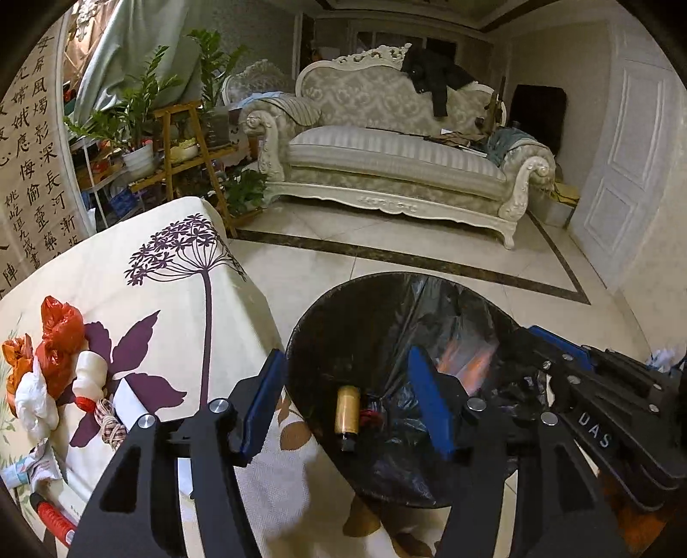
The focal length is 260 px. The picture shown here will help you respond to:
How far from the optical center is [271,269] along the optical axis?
116.0 centimetres

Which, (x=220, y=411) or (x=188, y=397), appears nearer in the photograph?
(x=220, y=411)

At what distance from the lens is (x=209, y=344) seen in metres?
0.15

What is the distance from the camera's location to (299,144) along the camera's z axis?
50.23 inches

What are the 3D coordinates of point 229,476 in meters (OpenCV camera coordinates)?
(-0.029, 0.046, 0.048)

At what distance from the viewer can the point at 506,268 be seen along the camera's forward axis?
1304mm

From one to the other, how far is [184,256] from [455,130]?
6.414 ft

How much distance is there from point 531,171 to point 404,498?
5.304 feet

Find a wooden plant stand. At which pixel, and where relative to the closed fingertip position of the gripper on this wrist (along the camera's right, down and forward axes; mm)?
[189, 150], offset (-693, -642, 763)

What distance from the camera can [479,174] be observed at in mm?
1183

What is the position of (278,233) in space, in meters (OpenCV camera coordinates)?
(-0.365, -0.295, 1.365)

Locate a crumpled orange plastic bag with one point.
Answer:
(58, 339)

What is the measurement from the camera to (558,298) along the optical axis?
3.772 feet

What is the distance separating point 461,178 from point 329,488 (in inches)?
57.01

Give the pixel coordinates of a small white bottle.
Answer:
(90, 378)

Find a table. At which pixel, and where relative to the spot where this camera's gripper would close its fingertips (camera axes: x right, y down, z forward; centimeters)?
(180,275), offset (-14.5, -4.6, 6.7)

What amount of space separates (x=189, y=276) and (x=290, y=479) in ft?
0.58

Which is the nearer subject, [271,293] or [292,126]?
[271,293]

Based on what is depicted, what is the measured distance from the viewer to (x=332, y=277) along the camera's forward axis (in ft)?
3.79

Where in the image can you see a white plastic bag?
[32,399]

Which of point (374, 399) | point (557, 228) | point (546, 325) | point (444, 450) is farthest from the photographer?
point (557, 228)

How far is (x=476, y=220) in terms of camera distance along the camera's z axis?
1389mm

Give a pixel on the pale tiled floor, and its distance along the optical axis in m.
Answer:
[335,269], 1.192 m
